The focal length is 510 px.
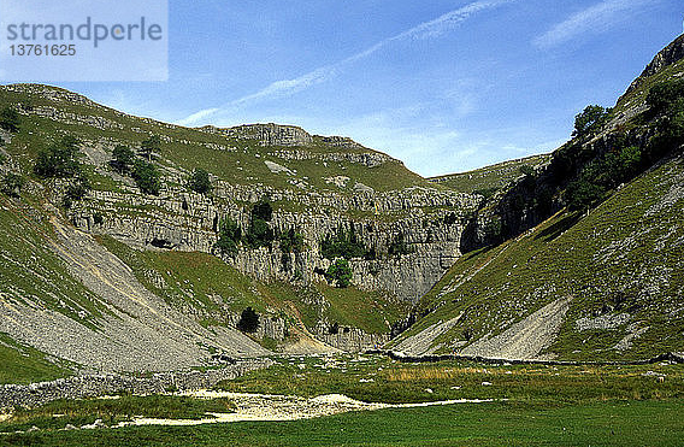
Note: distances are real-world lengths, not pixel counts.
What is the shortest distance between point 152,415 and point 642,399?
34.6 metres

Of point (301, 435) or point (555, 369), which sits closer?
point (301, 435)

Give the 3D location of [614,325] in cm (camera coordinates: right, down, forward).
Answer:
(3558, 1335, 6575)

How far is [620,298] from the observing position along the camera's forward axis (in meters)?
68.8

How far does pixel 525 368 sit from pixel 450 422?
36.0 metres

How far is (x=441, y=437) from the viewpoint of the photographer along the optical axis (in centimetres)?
2590

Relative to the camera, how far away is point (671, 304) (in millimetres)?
61761

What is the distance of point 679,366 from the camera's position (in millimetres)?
48128

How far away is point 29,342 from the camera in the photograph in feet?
192

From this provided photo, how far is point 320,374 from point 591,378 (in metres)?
36.8

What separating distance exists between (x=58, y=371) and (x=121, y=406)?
22.7 meters

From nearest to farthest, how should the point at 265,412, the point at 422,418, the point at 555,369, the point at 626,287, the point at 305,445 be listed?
the point at 305,445, the point at 422,418, the point at 265,412, the point at 555,369, the point at 626,287

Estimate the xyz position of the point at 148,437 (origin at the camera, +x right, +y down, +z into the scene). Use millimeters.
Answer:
(-10158, 11271, 26740)

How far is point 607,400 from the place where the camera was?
121 feet

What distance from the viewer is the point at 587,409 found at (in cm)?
3337

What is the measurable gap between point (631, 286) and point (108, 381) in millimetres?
65947

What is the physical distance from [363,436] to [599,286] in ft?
195

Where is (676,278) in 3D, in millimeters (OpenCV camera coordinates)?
(42935, 7113, 64729)

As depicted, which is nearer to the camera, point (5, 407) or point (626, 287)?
point (5, 407)

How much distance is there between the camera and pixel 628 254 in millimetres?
75880

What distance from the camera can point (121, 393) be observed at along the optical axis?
149 ft

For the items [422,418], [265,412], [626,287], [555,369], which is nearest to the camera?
[422,418]

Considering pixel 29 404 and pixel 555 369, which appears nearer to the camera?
pixel 29 404
